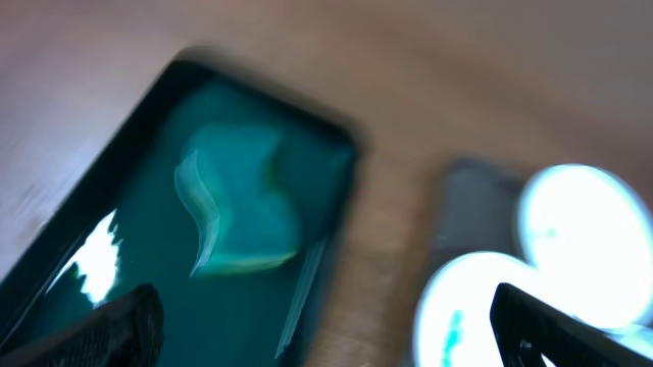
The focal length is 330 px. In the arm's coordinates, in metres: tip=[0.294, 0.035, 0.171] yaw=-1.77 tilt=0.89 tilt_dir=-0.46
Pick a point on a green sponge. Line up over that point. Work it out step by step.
Green sponge: at (241, 209)
Going straight down, the gripper lands at: (252, 312)
Gap right in the picture ≈ -0.017 m
Gap up in the picture ≈ 0.081 m
Picture right, in the arm's axes = (cos(yaw), sin(yaw)) = (cos(-1.77), sin(-1.77)) = (-0.198, -0.980)
Picture up, in the arm's axes = (-sin(yaw), cos(yaw)) = (0.980, -0.198)
Move = gap right × picture right + gap up × picture up = -0.017 × (-0.198, -0.980) + 0.081 × (0.980, -0.198) = (0.083, 0.001) m
Goal = tip + move = (0.294, 0.035) + (0.083, 0.001) = (0.377, 0.036) m
Distance to move = √(0.083² + 0.001²) = 0.083 m
Lined up already (within 0.02 m)? 0.083 ≥ 0.02, so no
